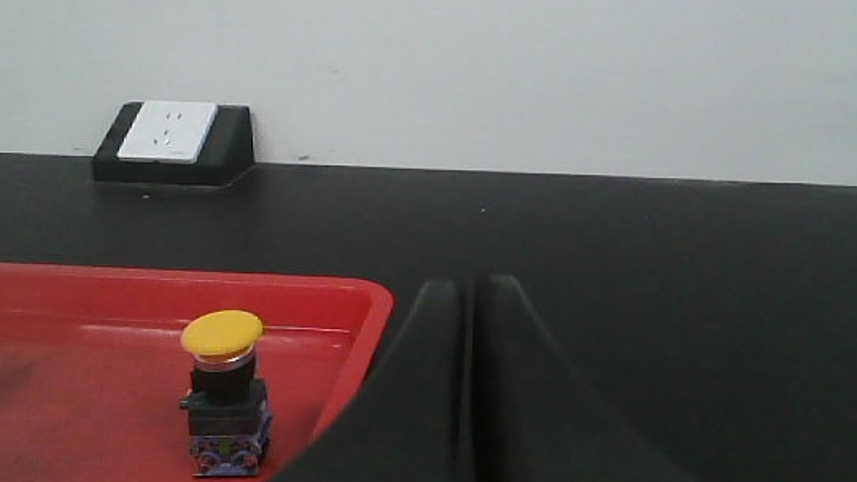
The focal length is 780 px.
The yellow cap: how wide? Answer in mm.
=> 38 mm
